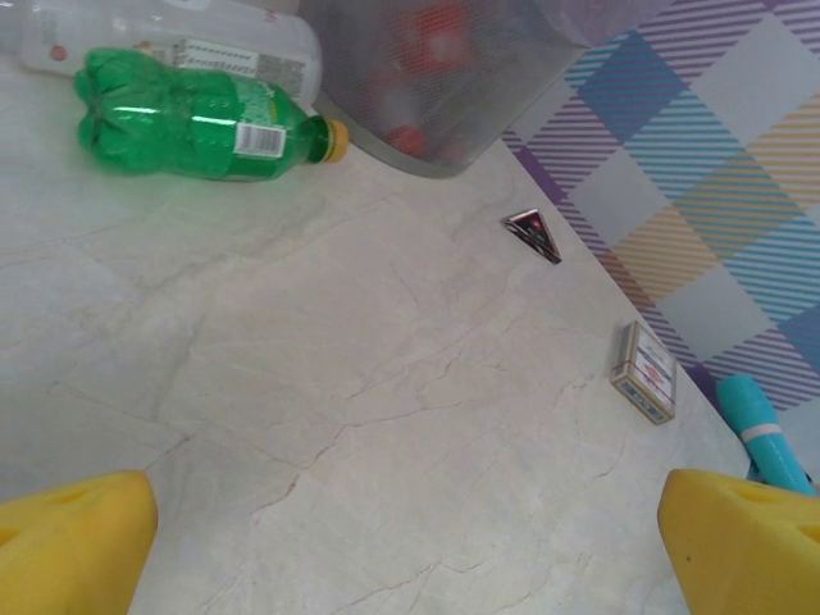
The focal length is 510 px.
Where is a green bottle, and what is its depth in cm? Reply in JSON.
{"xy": [192, 122], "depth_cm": 26.6}
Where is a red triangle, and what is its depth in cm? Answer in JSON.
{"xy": [532, 236], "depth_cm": 49.3}
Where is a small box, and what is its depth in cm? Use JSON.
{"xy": [645, 373], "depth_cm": 44.6}
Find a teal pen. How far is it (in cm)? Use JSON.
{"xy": [766, 434], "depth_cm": 50.1}
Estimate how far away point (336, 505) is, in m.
0.248
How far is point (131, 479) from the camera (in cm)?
8.6
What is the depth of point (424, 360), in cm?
33.4
